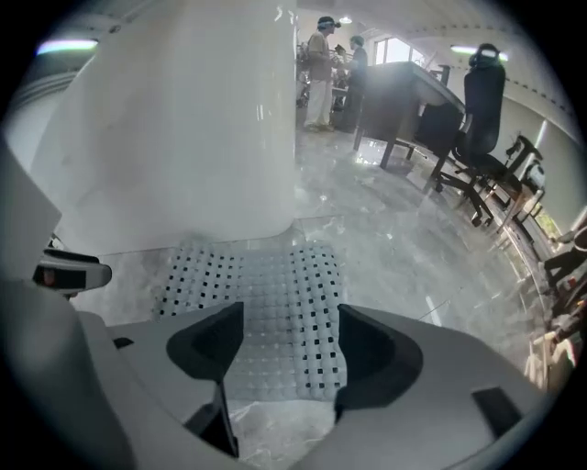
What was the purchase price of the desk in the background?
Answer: Cannot be determined from the photo.
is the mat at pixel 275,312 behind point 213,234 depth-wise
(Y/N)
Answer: N
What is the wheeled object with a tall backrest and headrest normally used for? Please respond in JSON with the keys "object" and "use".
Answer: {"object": "office chair", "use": "sitting at a desk"}
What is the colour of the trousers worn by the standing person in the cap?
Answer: White or off-white.
